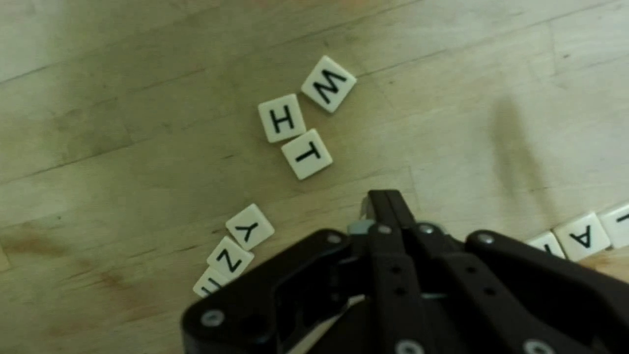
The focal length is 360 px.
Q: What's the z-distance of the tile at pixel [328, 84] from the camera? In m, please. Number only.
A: 0.162
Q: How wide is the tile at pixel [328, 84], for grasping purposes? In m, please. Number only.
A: 0.019
